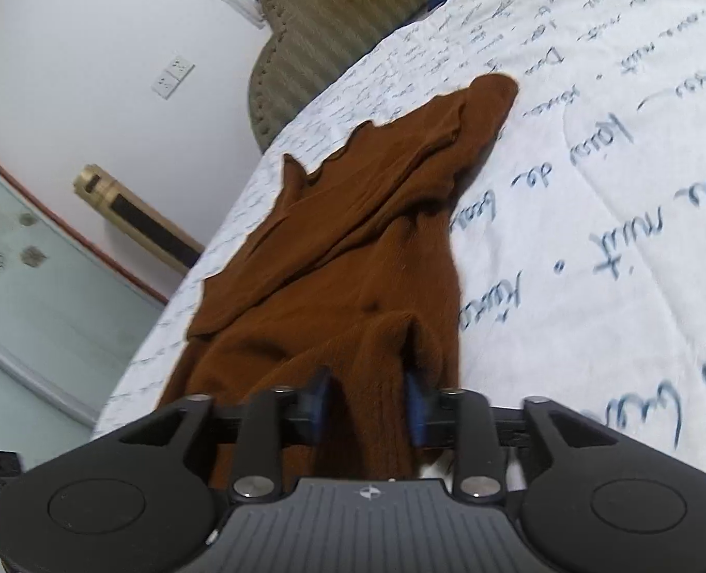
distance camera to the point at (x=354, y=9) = 1.217 m
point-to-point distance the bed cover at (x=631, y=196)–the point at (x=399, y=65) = 0.557 m
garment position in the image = (x=352, y=227)
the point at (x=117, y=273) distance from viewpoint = 1.364 m
